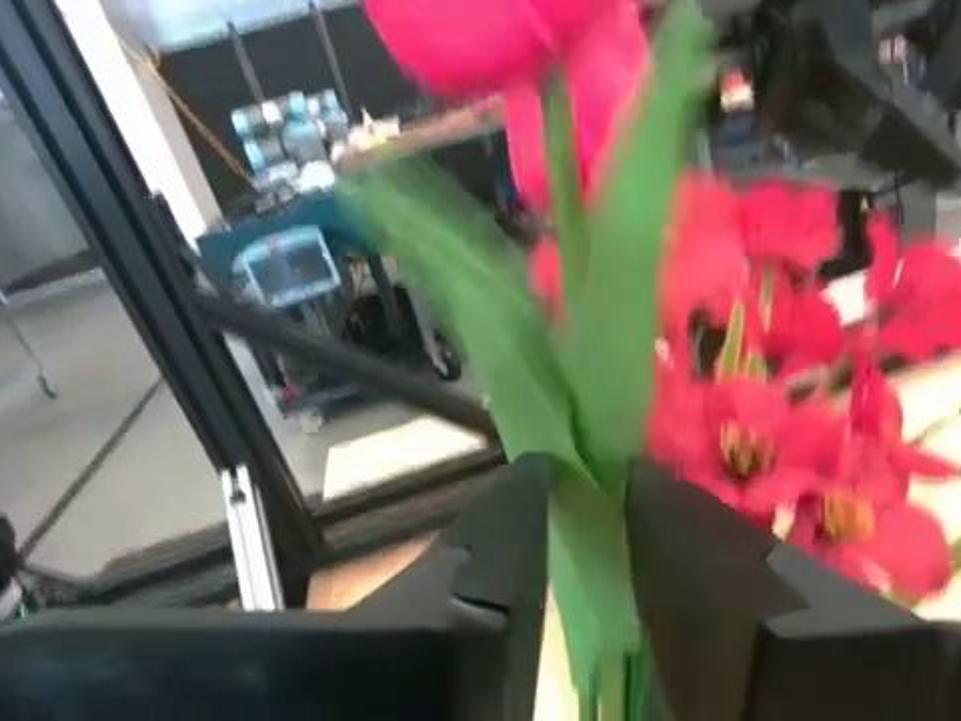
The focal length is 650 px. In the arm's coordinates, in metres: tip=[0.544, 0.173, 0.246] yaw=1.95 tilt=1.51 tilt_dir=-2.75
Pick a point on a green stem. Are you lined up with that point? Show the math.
Green stem: pixel (585, 481)
Spot straight below the gripper: (589, 473)
Gap right in the picture ≈ -0.001 m
Gap up in the picture ≈ 0.000 m
Picture right, in the arm's axes = (cos(yaw), sin(yaw)) = (cos(1.95), sin(1.95)) = (-0.370, 0.929)
Picture up, in the arm's axes = (-sin(yaw), cos(yaw)) = (-0.929, -0.370)
Move = gap right × picture right + gap up × picture up = -0.001 × (-0.370, 0.929) + 0.000 × (-0.929, -0.370) = (0.000, -0.001) m
Goal = tip + move = (0.544, 0.173) + (0.000, -0.001) = (0.544, 0.172) m
Distance to move = √(0.000² + (-0.001)²) = 0.001 m
Lined up (within 0.02 m)? 0.001 < 0.02, so yes
